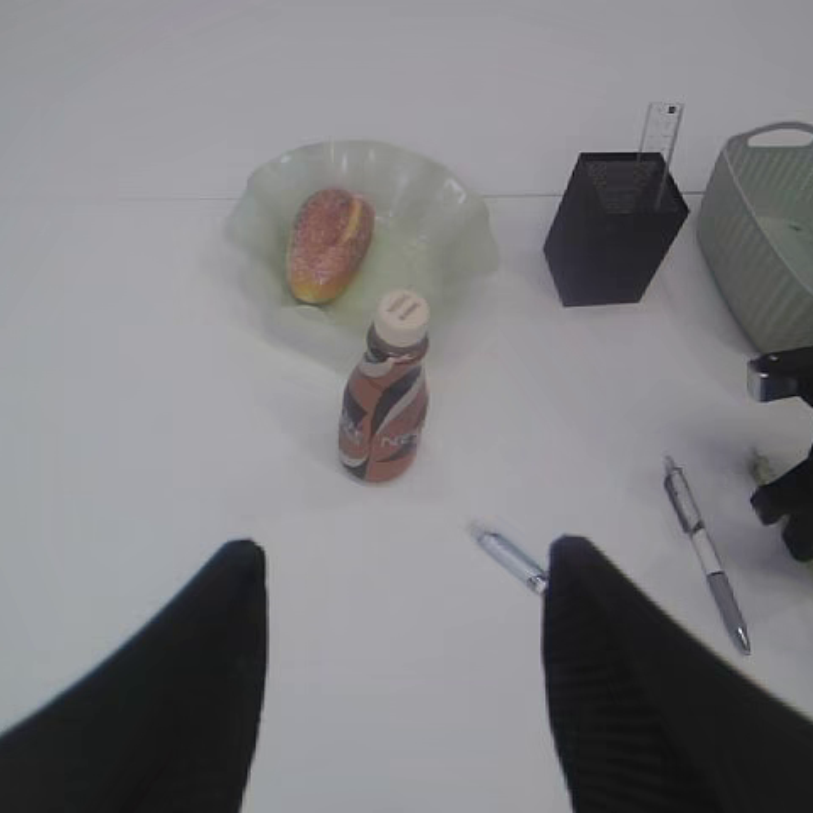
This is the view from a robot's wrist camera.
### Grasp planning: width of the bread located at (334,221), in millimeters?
59

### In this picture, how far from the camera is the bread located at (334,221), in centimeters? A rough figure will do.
66

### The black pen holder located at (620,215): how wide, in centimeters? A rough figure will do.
9

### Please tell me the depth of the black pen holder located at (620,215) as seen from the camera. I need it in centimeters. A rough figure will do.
63

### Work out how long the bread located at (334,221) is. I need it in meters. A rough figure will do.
0.10

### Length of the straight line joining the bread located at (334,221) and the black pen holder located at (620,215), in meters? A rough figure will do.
0.22

